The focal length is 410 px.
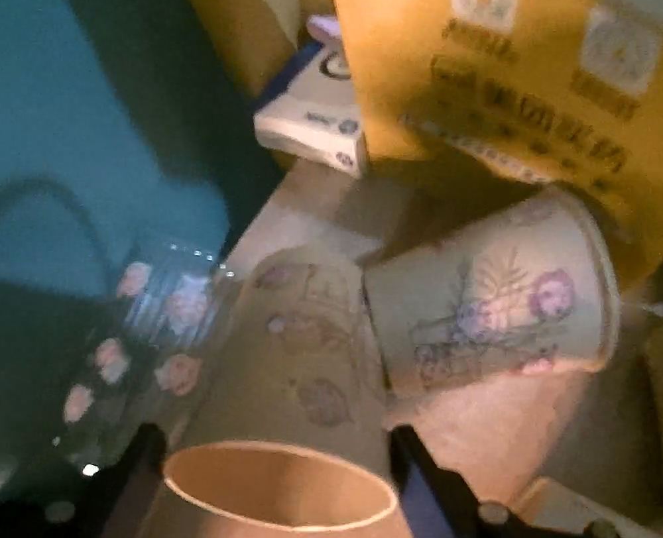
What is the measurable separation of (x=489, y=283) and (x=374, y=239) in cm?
8.7

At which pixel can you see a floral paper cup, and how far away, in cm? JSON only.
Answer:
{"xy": [295, 366], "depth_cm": 9.8}

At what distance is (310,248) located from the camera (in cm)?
14.3

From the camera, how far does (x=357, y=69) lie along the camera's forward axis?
0.523 ft

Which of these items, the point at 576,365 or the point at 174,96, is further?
the point at 174,96

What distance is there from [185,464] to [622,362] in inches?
7.57

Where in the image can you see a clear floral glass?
[142,353]

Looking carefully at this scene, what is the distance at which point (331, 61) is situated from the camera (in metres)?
0.212

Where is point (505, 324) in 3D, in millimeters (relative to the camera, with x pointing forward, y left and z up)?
(115, -53, -15)

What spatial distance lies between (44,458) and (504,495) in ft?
0.606

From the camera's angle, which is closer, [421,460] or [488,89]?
[421,460]

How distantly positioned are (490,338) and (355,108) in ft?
0.426

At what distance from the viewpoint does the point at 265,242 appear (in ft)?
0.677

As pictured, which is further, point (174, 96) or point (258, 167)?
point (258, 167)

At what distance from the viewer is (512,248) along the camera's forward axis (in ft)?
0.389

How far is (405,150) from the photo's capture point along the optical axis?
7.35 inches

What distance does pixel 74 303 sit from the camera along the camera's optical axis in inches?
4.77

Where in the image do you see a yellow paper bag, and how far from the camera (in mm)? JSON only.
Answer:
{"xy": [541, 48], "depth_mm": 98}

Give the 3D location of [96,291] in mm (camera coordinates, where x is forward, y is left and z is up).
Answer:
(130, 84, -6)

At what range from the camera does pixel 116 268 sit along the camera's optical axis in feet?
0.450
